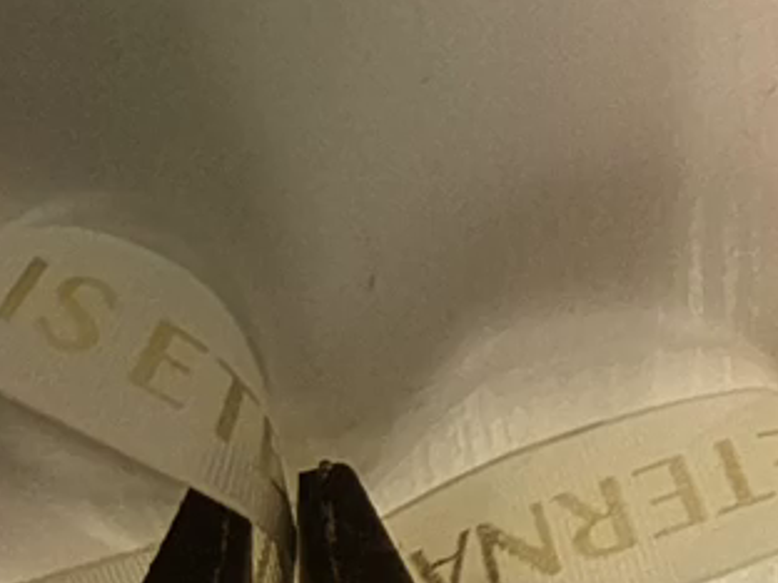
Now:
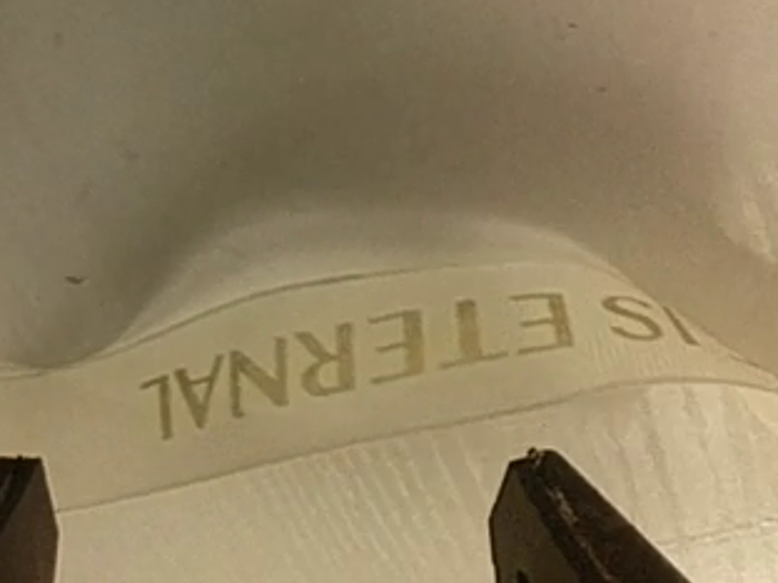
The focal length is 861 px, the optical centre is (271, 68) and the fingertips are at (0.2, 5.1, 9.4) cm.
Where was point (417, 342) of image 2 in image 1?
[690, 489]
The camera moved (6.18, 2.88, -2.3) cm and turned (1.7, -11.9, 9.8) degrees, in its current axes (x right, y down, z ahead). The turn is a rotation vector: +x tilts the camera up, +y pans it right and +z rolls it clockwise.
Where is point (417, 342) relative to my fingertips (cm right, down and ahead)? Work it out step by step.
Match in image 1: (690, 489)
Lens distortion: too large to triangulate
Depth ≈ 11.2 cm
Right of the camera ≈ 2.0 cm
Down from the camera ≈ 3.7 cm
From the fingertips = (right, down, depth) - fingertips = (2.0, 3.7, 11.2) - (0.2, 5.1, 9.4) = (1.8, -1.4, 1.8) cm
Between the fingers? no
